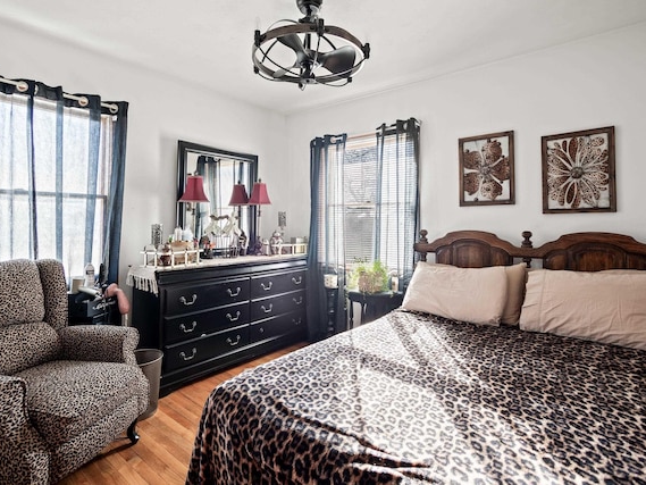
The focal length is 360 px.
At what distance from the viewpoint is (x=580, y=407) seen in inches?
51.3

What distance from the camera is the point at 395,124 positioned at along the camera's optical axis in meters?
3.37

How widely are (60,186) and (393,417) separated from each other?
2723 mm

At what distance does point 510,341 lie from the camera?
2018mm

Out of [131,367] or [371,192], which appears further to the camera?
[371,192]

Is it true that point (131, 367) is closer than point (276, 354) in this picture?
Yes

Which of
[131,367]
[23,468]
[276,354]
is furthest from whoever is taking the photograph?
[276,354]

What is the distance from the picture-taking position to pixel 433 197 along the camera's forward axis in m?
3.24

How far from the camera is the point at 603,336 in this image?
195 centimetres

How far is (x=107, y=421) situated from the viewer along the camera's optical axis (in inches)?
74.9

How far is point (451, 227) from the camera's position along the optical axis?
3.14 m

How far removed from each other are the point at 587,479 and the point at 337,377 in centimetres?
88

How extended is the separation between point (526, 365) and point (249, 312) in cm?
237

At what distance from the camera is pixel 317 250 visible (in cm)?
397

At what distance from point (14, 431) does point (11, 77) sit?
226 centimetres

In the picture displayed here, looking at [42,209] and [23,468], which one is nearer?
[23,468]

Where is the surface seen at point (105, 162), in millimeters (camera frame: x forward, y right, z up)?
(2853, -1710, 623)

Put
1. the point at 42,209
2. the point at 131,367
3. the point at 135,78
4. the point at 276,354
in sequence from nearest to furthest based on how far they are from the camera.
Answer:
the point at 131,367
the point at 42,209
the point at 135,78
the point at 276,354

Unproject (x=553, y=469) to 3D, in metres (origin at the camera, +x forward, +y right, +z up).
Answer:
(0.98, 0.63, -0.63)

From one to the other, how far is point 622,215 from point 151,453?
3330 millimetres

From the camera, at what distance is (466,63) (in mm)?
2951

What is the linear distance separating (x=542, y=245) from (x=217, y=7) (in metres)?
2.74

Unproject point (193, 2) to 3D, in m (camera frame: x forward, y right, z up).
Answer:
(2.19, -0.78, 1.45)
